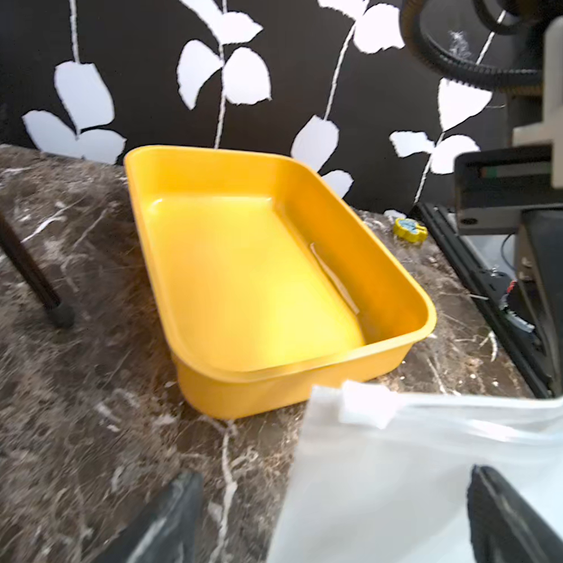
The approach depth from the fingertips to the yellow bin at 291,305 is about 302 millimetres.
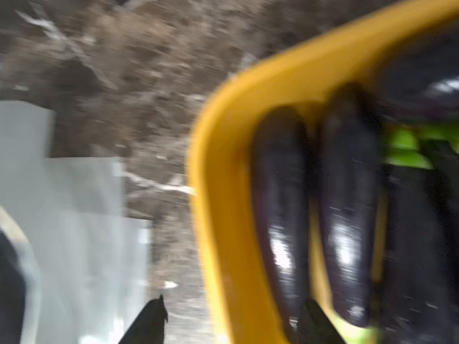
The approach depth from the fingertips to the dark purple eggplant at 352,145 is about 77 millimetres.
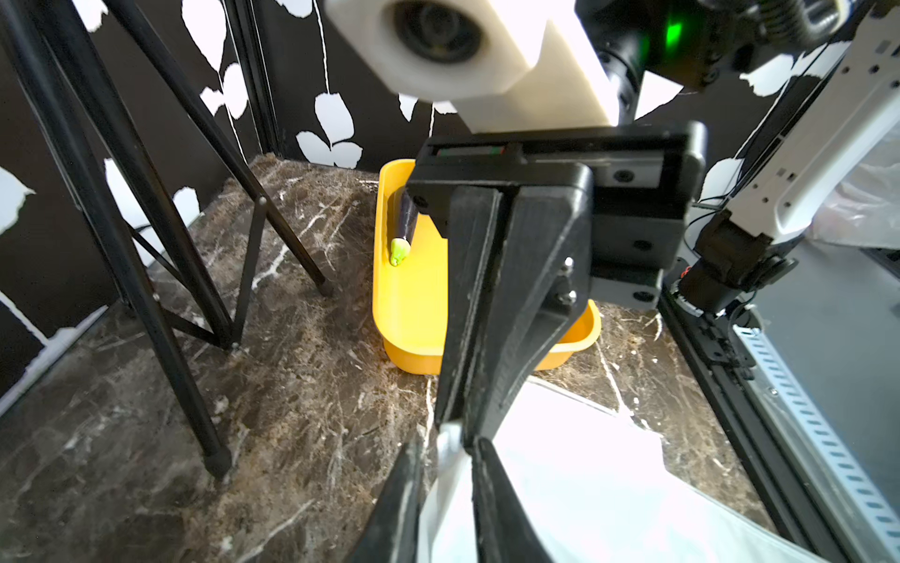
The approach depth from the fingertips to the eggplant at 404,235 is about 383 millimetres.
